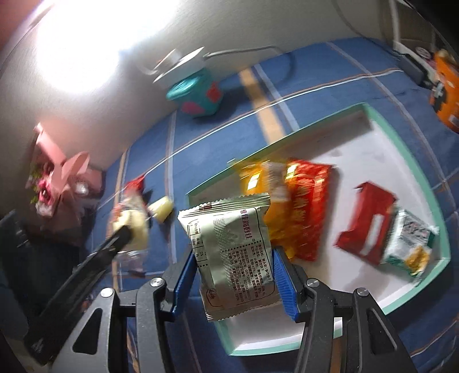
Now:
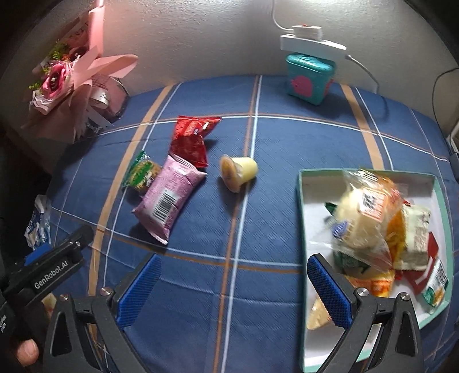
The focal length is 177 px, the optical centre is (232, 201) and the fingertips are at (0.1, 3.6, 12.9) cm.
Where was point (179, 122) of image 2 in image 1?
[126, 189]
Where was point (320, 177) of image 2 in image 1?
[209, 187]
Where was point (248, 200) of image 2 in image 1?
[175, 227]
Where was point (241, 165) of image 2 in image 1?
[153, 209]
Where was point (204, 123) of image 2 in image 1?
[137, 184]
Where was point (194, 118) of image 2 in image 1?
[132, 182]
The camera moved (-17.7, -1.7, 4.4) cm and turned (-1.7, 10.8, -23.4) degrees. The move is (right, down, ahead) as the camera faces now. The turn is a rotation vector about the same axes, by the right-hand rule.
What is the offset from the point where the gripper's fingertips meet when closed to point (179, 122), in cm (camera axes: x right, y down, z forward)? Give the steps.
Match in image 1: (126, 189)
Lens distortion: too large to triangulate
Estimated depth: about 24.2 cm
Right of the camera: about -8.1 cm
Down from the camera: about -12.0 cm
From the fingertips = (right, down, depth) - fingertips = (-8.1, -12.0, 24.2) - (0.1, 3.6, 12.9) = (-8.2, -15.6, 11.3) cm
Between the fingers? no
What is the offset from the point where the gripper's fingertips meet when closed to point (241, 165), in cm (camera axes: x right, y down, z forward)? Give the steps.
Match in image 1: (153, 209)
Lens distortion: small
Without the rotation = (153, 209) rotated by (1.7, -10.8, 23.4) degrees = (114, 162)
Parallax in x = 114 - 241 = -127 px
Pixels from centre = 114 - 232 = -118 px
Depth = (focal length * move right - pixels from centre * move ahead) / parallax = (177 * (-17.7) - (-118) * 4.4) / (-127) = (-3132.9 - (-519.2)) / (-127) = -2613.7 / (-127) = 20.6 cm
Right of the camera = (x - centre x) * depth / focal length = (241 - 232) * 20.6 / 177 = 1.0 cm
Down from the camera = (y - centre y) * depth / focal length = (165 - 201) * 20.6 / 177 = -4.2 cm
From the fingertips = (right, down, depth) - fingertips = (1.0, -4.2, 20.6) - (0.1, 3.6, 12.9) = (0.9, -7.8, 7.7) cm
Between the fingers? no
